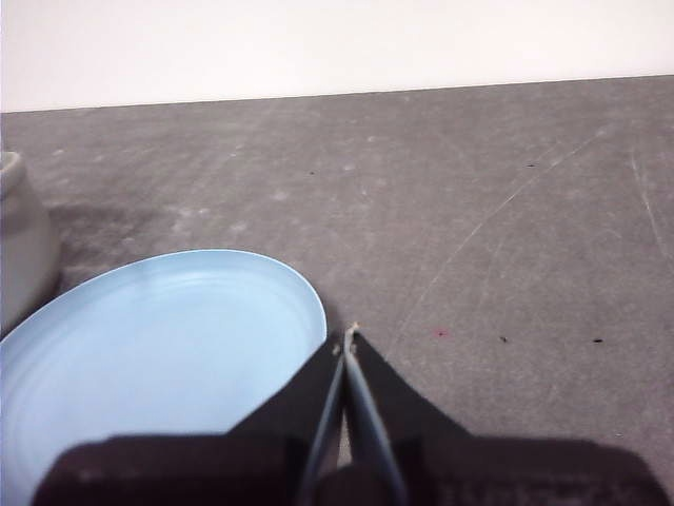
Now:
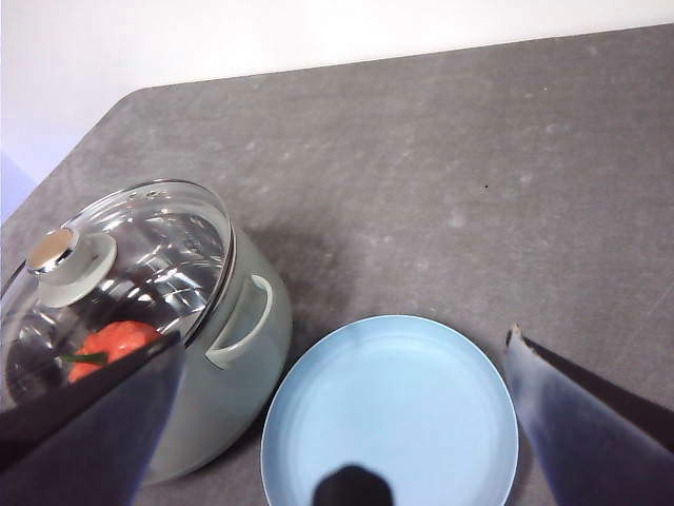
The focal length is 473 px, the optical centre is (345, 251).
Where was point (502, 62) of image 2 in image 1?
[331, 104]
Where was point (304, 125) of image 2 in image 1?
[127, 138]
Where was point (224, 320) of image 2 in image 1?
out of view
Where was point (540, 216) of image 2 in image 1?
[361, 189]
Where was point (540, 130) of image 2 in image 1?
[362, 139]
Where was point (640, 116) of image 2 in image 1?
[445, 131]
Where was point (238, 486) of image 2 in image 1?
out of view
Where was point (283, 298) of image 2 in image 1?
[48, 230]
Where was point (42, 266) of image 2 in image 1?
out of view
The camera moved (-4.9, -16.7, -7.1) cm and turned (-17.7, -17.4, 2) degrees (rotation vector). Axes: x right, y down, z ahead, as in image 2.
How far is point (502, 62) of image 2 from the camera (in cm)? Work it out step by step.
Match in image 1: (331, 104)
Lens distortion: small
Without the rotation = (331, 104) rotated by (17.7, 17.4, -2) degrees = (480, -93)
Parallax in y = -93 − 62 = -155 px
Pixels from centre = -93 − 251 = -344 px
Depth = (focal length × move down − pixels from centre × move ahead) / parallax = (473 × (-16.7) − (-344) × (-7.1)) / (-155) = (-7899.1 − 2442.4) / (-155) = -10341.5 / (-155) = 66.7 cm
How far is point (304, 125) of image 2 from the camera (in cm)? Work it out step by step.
Match in image 1: (127, 138)
Lens distortion: small
Without the rotation = (127, 138) rotated by (17.7, 17.4, -2) degrees = (263, -10)
Parallax in y = -10 − 125 = -135 px
Pixels from centre = -10 − 251 = -261 px
Depth = (focal length × move down − pixels from centre × move ahead) / parallax = (473 × (-16.7) − (-261) × (-7.1)) / (-135) = (-7899.1 − 1853.1) / (-135) = -9752.2 / (-135) = 72.2 cm
